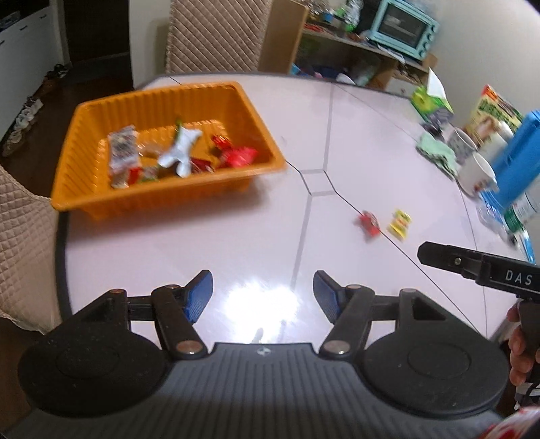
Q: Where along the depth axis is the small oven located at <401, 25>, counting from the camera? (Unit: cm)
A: 92.7 cm
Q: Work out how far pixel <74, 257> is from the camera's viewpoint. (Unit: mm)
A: 239 mm
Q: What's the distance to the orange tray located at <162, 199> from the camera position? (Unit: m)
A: 0.284 m
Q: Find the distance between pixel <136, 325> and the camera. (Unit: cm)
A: 21.7 cm
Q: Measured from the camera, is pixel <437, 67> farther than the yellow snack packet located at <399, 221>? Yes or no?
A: Yes
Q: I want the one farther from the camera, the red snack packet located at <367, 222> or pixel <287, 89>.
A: Pixel <287, 89>
